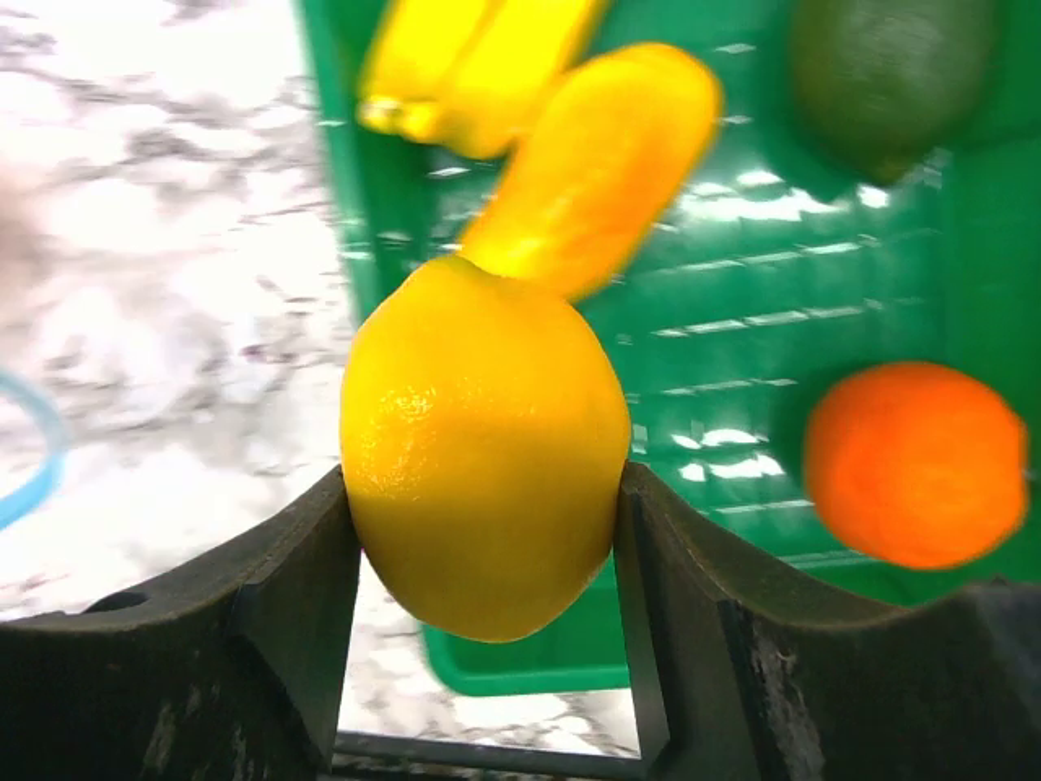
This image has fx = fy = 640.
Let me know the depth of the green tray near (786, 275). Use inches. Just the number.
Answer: 10.6
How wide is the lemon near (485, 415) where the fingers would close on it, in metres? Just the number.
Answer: 0.057
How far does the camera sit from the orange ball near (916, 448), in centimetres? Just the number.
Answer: 20.9
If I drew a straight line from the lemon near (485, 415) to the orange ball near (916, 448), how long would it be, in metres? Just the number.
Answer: 0.166
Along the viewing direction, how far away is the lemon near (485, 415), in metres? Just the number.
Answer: 0.115
